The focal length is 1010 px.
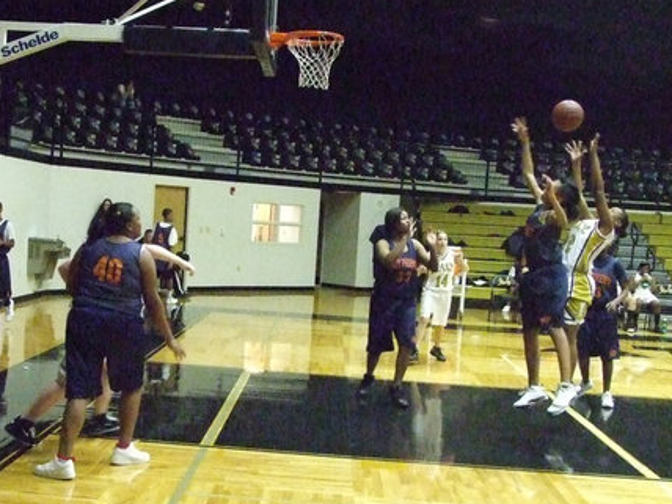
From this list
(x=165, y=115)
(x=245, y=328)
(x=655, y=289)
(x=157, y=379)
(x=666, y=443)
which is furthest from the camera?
(x=165, y=115)

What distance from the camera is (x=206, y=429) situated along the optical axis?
23.6 feet

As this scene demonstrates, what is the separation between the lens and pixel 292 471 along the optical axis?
613 cm

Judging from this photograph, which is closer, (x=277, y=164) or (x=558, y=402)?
(x=558, y=402)

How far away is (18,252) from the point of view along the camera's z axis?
17018 mm

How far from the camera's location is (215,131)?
24.7 meters

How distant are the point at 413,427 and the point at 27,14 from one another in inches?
629

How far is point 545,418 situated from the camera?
8.66m

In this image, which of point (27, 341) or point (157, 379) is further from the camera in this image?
point (27, 341)

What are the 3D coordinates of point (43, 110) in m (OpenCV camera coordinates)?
(-5.49, -2.67, 18.72)

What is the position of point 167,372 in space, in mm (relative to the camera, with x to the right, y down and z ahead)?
(-1651, 1183, 9758)

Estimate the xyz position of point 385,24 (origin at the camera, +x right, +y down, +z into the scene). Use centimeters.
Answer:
(112, -534, 2451)

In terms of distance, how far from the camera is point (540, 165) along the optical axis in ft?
85.6

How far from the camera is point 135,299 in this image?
5734 mm

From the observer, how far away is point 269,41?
939cm

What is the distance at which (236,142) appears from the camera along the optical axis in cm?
2439

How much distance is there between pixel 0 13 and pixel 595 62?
48.6ft

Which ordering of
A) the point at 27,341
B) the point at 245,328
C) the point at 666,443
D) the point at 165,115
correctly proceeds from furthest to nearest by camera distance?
1. the point at 165,115
2. the point at 245,328
3. the point at 27,341
4. the point at 666,443

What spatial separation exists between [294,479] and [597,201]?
3684mm

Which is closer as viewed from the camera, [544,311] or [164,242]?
[544,311]

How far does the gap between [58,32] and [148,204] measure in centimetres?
1251

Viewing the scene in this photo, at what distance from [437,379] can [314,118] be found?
55.6ft

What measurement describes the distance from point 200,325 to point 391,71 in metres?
14.2
